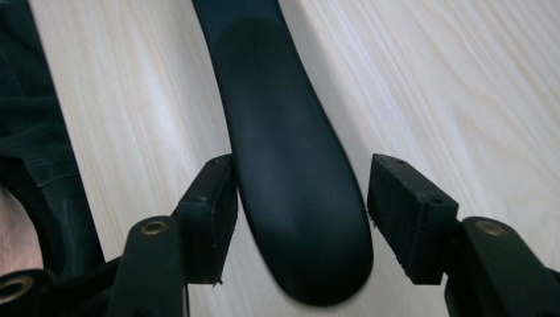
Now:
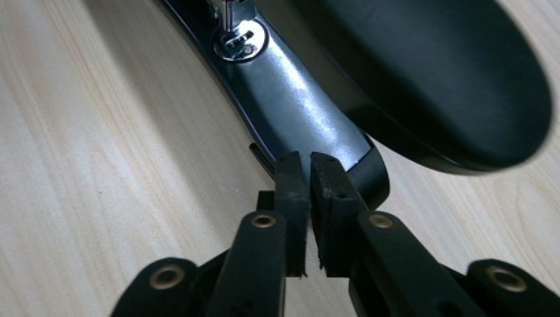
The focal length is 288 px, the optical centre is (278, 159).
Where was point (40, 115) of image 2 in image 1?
[148, 141]
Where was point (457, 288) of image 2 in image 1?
on the gripper
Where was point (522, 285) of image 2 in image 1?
on the gripper
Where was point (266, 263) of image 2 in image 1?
on the gripper
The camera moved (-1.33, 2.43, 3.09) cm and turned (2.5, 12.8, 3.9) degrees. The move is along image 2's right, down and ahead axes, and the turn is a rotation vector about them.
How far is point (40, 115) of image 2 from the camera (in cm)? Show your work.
Match in image 1: (148, 141)
Lens distortion: small
Without the rotation = (148, 141) rotated by (-2.5, -12.8, -3.9) degrees = (60, 165)
Disparity in y = 165 − 115 = 50 px
Pixels from centre = 165 − 159 = 6 px
Depth = (focal length × move down − pixels from centre × move ahead) / disparity = (288 × 2.43 − 6 × 3.09) / 50 = (699.84 − 18.54) / 50 = 681.3 / 50 = 13.6 cm
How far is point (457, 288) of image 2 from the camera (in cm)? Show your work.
Match in image 1: it moves with the camera, so can't triangulate
Estimated depth ≈ 4.8 cm
